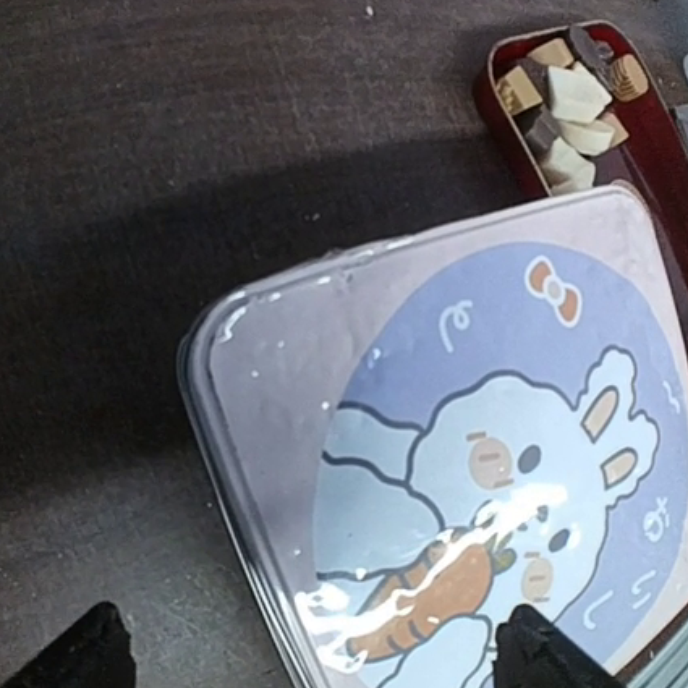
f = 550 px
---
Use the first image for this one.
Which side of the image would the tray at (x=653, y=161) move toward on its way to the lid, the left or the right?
Left
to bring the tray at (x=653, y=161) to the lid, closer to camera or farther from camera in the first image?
Closer
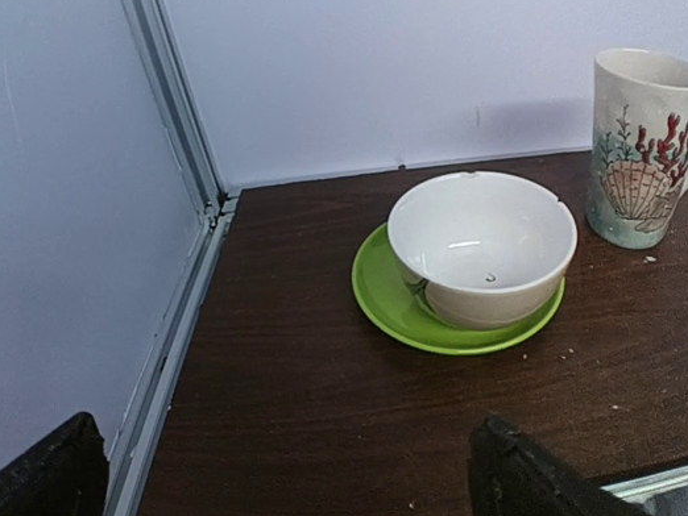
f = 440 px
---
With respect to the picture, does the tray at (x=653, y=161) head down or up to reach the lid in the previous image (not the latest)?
Down
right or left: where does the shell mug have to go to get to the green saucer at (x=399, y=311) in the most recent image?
Left
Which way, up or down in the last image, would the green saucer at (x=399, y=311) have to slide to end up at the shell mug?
Up
